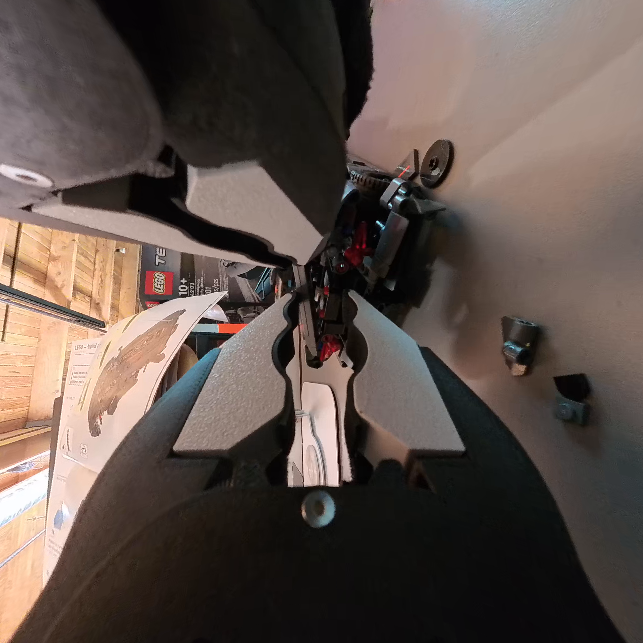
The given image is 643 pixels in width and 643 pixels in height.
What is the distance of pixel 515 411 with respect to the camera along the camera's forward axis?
109mm

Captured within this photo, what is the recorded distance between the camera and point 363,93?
0.061 metres

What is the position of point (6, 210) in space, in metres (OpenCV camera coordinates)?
(-0.076, -0.027, 0.065)

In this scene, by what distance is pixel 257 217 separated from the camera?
68 mm

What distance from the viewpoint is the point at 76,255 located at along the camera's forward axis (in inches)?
158.66

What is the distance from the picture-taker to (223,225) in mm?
72

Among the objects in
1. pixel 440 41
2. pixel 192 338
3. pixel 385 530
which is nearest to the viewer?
pixel 385 530

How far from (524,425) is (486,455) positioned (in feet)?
0.202

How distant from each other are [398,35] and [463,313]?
207 millimetres

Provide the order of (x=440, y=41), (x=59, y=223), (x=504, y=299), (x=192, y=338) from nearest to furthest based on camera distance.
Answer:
(x=59, y=223) → (x=504, y=299) → (x=440, y=41) → (x=192, y=338)

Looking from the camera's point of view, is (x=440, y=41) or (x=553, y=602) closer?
(x=553, y=602)

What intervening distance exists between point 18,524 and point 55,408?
469.5 centimetres

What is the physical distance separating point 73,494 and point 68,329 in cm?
489.3

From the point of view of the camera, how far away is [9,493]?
233.1cm

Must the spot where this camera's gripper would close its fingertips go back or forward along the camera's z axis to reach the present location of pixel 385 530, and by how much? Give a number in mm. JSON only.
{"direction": "back", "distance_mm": 105}

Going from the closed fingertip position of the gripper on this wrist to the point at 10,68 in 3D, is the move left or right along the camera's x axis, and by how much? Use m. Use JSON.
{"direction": "left", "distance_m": 0.028}

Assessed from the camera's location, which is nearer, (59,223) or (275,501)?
(275,501)

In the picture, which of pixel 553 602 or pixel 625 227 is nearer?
pixel 553 602

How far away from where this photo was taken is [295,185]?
5.1 cm

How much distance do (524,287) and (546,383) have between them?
1.45 inches

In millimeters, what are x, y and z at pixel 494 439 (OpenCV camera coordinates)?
(41, 28, 65)

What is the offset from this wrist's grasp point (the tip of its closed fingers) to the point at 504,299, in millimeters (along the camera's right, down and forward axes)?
(77, 6, -38)

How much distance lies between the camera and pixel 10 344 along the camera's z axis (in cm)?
326.3

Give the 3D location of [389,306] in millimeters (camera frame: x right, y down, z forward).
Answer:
(50, -11, 195)

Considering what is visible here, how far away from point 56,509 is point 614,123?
653mm

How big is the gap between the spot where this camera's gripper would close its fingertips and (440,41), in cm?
15.7

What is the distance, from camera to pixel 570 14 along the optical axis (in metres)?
0.092
